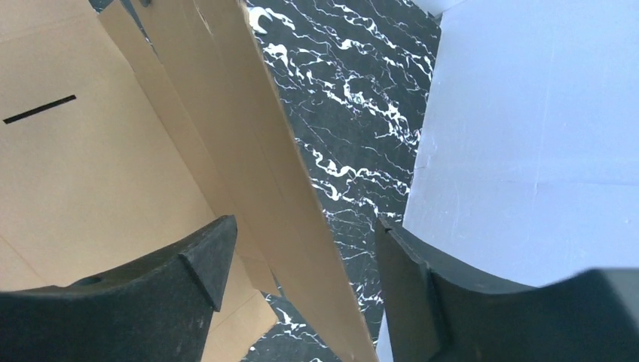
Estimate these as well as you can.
> Of point (65, 41) and point (347, 261), which is a longer way from the camera?
Point (347, 261)
> What's the distance from my viewpoint to point (505, 26)?
60.4 centimetres
> depth of point (442, 27)
72.8 centimetres
> Estimate the true distance between point (65, 41) and point (513, 182).
60.5 centimetres
